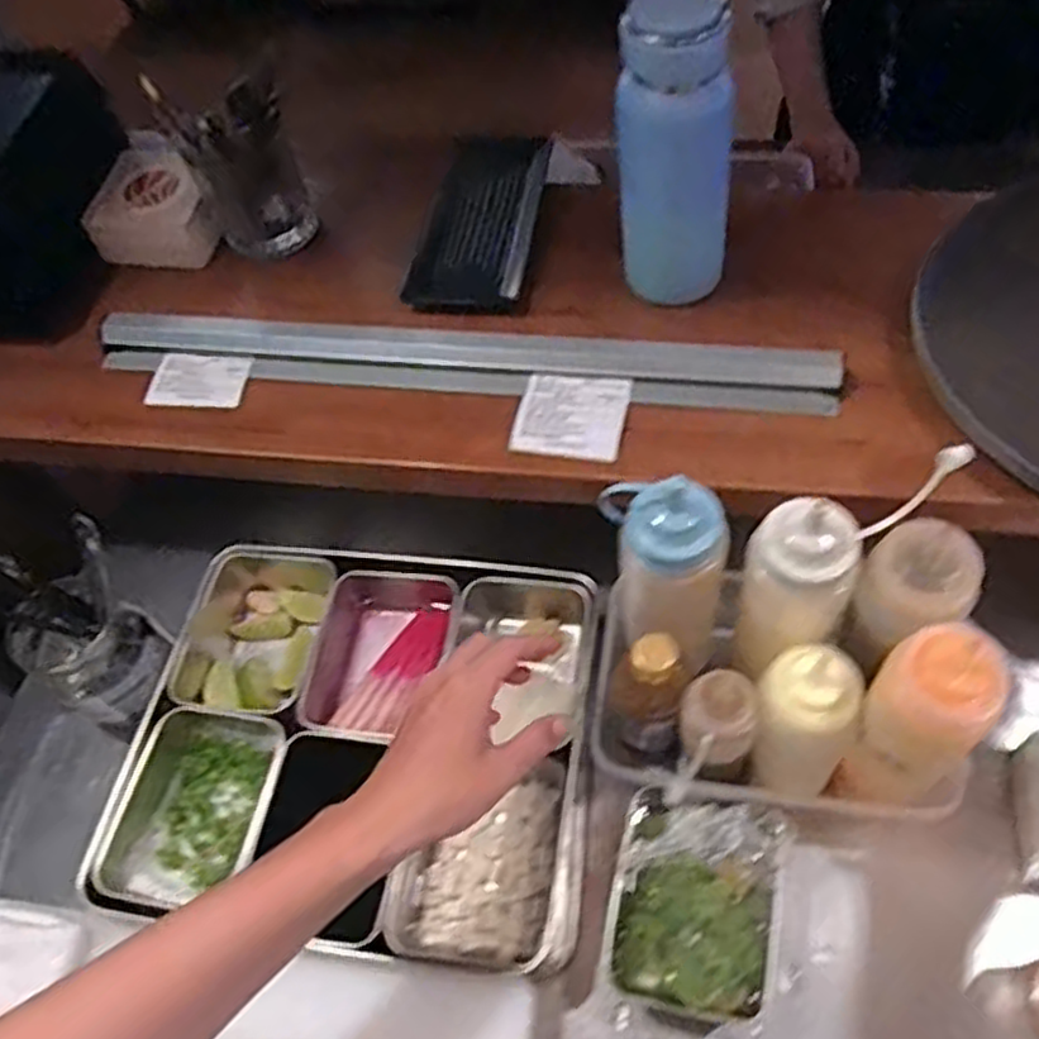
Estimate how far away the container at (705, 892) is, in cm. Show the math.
Opposite edges: (716, 803), (681, 1018)
Actual size ≈ 14.7 cm
Apparent size = √((716 − 681)² + (1018 − 803)²) = 218 px
Focal length ≈ 860 px
Depth = focal length × actual size ÷ apparent size = 860 × 14.7 ÷ 218 = 58.0 cm
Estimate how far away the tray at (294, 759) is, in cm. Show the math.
Opposite edges: (96, 827), (586, 827)
Actual size ≈ 37.8 cm
Apparent size = 586 − 96 = 490 px
Depth = focal length × actual size ÷ apparent size = 860 × 37.8 ÷ 490 = 66.3 cm
